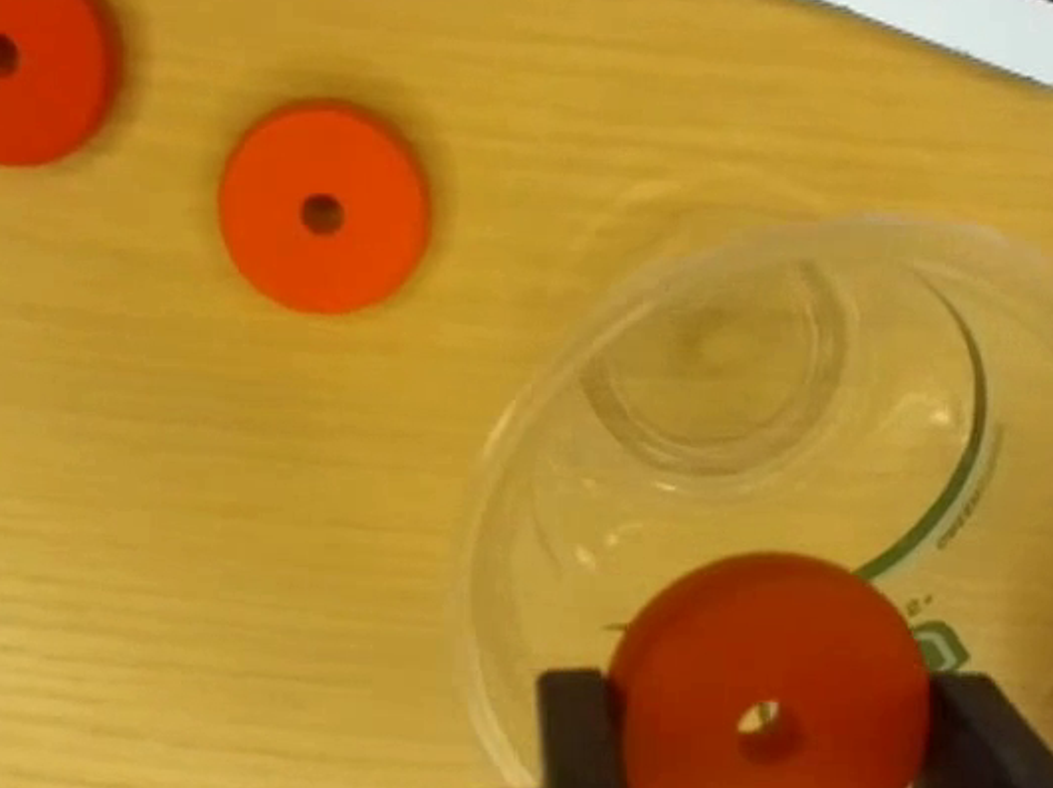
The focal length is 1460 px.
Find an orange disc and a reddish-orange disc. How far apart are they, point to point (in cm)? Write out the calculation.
Orange disc: pixel (769, 661), depth: about 15.7 cm
Reddish-orange disc: pixel (327, 188), depth: about 25.3 cm
Difference across the image: about 9.6 cm
Depth difference = 25.3 - 15.7 = 9.6 cm
Distance = sqrt(difference across the image^2 + depth difference^2) = sqrt(9.6^2 + 9.6^2) = 13.6 cm
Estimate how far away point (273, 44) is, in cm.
25.2
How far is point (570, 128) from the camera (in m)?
0.259
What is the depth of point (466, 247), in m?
0.268
